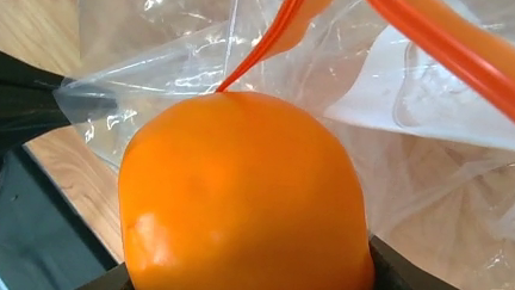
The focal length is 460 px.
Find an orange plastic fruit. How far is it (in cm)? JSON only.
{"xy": [249, 265], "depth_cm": 9.0}
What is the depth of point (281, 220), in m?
0.09
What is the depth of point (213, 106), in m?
0.10
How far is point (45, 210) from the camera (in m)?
0.33
